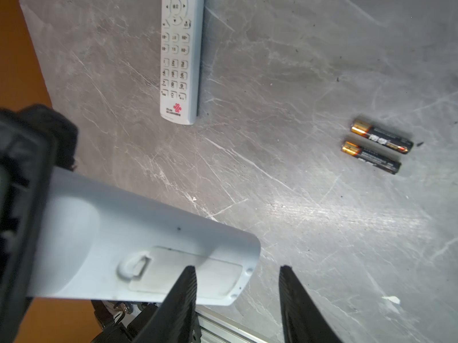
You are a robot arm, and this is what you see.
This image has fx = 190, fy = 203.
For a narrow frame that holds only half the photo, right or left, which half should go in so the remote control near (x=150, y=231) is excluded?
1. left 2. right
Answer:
2. right
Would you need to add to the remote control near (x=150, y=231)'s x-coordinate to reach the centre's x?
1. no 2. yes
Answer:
2. yes
